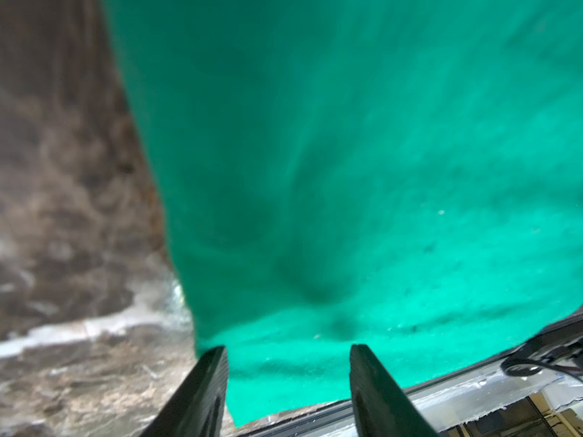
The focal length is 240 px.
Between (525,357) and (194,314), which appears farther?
(525,357)

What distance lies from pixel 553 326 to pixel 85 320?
36.6cm

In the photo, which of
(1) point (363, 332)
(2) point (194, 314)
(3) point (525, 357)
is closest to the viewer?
(2) point (194, 314)

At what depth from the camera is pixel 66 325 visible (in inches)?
2.74

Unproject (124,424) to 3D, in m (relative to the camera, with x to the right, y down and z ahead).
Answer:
(-0.082, 0.095, 0.118)

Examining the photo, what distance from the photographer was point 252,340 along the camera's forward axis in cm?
9.9

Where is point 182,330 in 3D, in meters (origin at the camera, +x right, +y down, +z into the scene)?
(-0.039, 0.037, 0.086)

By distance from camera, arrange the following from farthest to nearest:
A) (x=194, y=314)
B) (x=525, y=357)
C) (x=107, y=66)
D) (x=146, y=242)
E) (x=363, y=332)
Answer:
(x=525, y=357), (x=363, y=332), (x=194, y=314), (x=146, y=242), (x=107, y=66)

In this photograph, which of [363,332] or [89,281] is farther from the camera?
[363,332]

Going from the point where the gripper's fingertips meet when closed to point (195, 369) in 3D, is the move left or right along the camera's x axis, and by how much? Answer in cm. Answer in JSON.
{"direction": "left", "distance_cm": 2.9}

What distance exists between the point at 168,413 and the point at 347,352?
94mm

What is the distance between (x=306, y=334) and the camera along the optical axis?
107 millimetres

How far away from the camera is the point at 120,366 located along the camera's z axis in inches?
3.50

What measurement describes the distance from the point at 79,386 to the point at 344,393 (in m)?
0.155

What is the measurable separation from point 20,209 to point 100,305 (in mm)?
32

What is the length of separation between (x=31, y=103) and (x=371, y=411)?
10.3 centimetres

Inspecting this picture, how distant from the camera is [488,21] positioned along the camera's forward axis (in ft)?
0.150

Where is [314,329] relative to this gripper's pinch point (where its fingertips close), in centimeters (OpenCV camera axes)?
(1.2, -0.6, 1.0)

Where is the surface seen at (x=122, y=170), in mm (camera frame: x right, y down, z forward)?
(-34, -9, 49)

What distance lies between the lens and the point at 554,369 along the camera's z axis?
0.868ft

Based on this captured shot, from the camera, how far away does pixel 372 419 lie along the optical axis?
2.90 inches

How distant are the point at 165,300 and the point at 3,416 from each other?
0.265 ft

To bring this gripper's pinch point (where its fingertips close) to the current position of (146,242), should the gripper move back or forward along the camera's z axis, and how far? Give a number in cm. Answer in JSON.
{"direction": "back", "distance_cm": 3.4}

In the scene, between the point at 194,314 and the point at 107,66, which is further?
the point at 194,314

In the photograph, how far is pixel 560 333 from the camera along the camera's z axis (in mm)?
247

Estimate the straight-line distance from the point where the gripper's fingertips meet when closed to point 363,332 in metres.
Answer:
0.045

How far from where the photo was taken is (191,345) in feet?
0.306
